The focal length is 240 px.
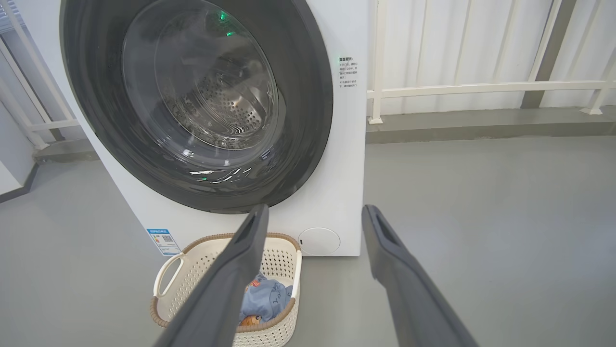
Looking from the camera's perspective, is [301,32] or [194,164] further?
[194,164]

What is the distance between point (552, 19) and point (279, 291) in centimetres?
158.5

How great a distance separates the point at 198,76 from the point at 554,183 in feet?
3.897

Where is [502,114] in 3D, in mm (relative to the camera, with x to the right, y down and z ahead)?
(1075, -316, 1264)

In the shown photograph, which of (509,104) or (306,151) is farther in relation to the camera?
(509,104)

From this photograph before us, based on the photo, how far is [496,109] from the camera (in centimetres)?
133.5

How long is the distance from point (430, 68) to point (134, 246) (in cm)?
146.8

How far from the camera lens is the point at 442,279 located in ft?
1.838

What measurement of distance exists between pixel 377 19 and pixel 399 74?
11.80 inches

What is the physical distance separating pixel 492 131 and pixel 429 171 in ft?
1.729

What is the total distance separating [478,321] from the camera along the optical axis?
1.549ft

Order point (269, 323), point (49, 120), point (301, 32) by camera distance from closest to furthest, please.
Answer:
point (301, 32), point (269, 323), point (49, 120)

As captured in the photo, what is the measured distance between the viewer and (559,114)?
3.901ft

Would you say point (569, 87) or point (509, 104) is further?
point (509, 104)

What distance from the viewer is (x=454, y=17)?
41.46 inches

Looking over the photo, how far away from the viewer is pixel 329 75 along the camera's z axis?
0.344m

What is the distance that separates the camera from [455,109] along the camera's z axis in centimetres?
136.1

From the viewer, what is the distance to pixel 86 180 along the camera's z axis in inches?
48.74

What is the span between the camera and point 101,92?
1.399ft

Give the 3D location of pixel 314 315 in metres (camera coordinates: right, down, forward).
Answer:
(0.019, 0.317, 0.523)

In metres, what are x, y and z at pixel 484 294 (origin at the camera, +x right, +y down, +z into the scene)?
(0.403, 0.273, 0.518)

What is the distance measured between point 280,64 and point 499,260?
2.280 feet

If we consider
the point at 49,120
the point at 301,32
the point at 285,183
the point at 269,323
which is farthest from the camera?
the point at 49,120
